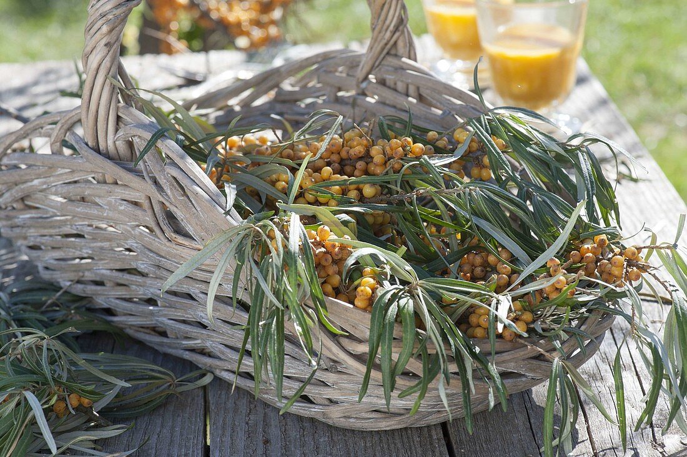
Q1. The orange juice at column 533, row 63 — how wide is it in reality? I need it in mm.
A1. 75

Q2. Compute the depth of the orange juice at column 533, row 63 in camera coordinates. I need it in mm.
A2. 854

